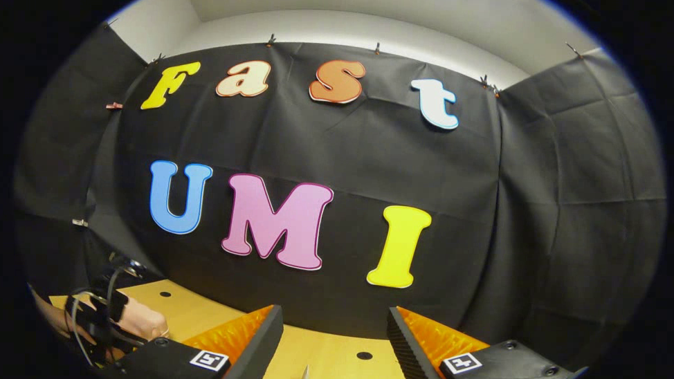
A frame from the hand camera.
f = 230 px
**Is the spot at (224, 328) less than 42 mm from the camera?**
no

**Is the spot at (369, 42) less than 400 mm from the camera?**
no

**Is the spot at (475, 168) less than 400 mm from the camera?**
no

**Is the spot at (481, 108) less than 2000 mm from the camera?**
yes

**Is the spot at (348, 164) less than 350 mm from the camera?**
no

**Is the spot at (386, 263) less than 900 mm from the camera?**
yes

